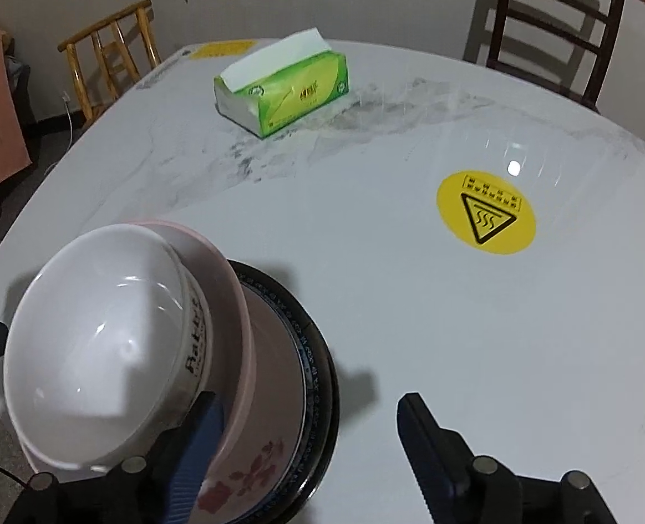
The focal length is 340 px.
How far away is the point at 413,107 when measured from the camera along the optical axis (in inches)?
14.60

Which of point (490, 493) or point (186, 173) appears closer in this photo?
point (490, 493)

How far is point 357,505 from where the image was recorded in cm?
16.9

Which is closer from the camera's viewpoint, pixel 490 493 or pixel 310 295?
pixel 490 493

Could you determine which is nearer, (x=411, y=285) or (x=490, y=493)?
(x=490, y=493)

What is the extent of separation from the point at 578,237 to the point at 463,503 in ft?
1.00

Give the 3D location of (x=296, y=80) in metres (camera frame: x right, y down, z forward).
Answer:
(-0.025, -0.196, 0.329)

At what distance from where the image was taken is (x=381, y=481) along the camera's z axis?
0.18 m

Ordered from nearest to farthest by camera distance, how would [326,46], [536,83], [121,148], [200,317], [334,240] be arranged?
[200,317]
[334,240]
[326,46]
[121,148]
[536,83]

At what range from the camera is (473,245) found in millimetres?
262

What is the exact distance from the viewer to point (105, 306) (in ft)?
0.51

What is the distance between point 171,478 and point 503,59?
118.4cm

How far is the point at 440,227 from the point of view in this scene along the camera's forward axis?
0.27 meters

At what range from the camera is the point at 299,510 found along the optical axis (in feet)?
0.51

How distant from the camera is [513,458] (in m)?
0.17

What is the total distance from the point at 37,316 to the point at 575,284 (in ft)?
1.26

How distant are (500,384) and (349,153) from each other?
0.25 metres

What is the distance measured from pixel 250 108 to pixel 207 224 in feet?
0.44

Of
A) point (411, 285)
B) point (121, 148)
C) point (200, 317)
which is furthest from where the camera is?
point (121, 148)

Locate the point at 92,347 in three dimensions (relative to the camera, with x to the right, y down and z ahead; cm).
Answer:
(-12.5, 4.3, 15.1)

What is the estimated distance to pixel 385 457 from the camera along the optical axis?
185 millimetres

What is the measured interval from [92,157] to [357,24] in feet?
2.95

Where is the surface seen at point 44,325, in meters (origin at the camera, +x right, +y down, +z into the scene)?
(-0.149, 0.029, 0.135)
